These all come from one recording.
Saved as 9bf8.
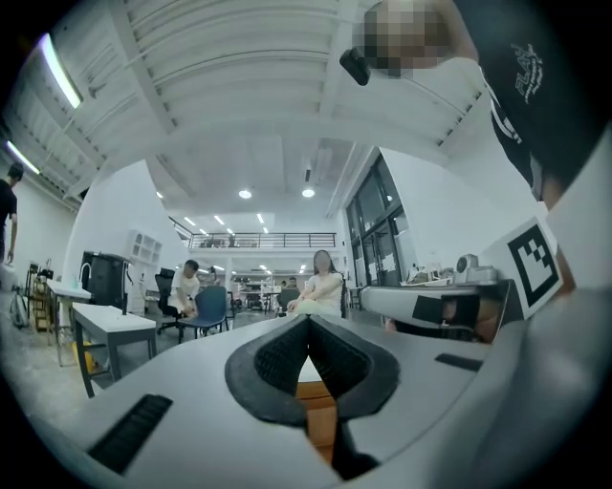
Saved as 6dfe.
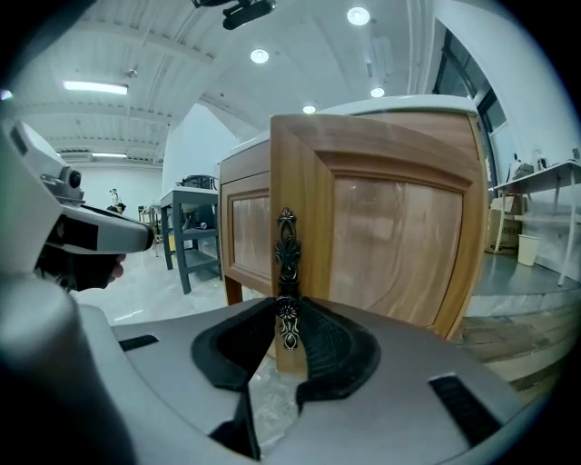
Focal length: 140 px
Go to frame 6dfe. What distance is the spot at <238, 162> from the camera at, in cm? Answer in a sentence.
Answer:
Its depth is about 33 cm.
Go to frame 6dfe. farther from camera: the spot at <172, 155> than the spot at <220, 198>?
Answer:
Yes.
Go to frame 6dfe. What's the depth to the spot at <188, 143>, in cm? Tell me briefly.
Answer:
Roughly 252 cm.
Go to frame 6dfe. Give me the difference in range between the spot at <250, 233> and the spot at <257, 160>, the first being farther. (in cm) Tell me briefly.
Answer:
4 cm, approximately.
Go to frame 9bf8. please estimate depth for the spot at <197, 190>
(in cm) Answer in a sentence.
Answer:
The spot at <197, 190> sits about 533 cm away.
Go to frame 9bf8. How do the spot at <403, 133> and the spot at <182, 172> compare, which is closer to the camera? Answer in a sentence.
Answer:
That's the spot at <403, 133>.
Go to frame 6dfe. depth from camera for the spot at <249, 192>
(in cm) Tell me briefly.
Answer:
Looks like 32 cm.
